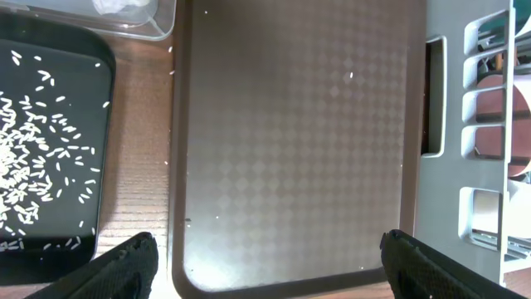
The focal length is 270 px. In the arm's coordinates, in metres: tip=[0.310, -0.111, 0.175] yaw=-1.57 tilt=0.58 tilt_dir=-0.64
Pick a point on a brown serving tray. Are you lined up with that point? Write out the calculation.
Brown serving tray: pixel (299, 74)
Where the gripper would land: (199, 183)
Error right in the image ~ 0.107 m
Error up in the image ~ 0.118 m
Image right, in the arm's axes = (cos(yaw), sin(yaw)) = (cos(-1.57), sin(-1.57)) = (0.001, -1.000)
Image up, in the arm's axes = (-sin(yaw), cos(yaw)) = (1.000, 0.001)
Move = error right * image right + error up * image up = 0.107 * (0.001, -1.000) + 0.118 * (1.000, 0.001) = (0.118, -0.107) m
Goal = tip + move = (0.310, -0.111) + (0.118, -0.107) = (0.428, -0.218) m
Distance to move = sqrt(0.118**2 + (-0.107)**2) = 0.159 m
Lined up (within 0.02 m)? 0.159 >= 0.02, so no
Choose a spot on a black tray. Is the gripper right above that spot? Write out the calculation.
Black tray: pixel (61, 50)
Where the gripper would land: (199, 183)
Error right in the image ~ -0.113 m
Error up in the image ~ 0.115 m
Image right, in the arm's axes = (cos(yaw), sin(yaw)) = (cos(-1.57), sin(-1.57)) = (0.001, -1.000)
Image up, in the arm's axes = (-sin(yaw), cos(yaw)) = (1.000, 0.001)
Move = error right * image right + error up * image up = -0.113 * (0.001, -1.000) + 0.115 * (1.000, 0.001) = (0.115, 0.113) m
Goal = tip + move = (0.310, -0.111) + (0.115, 0.113) = (0.425, 0.002) m
Distance to move = sqrt(0.115**2 + 0.113**2) = 0.161 m
Lined up (within 0.02 m)? 0.161 >= 0.02, so no
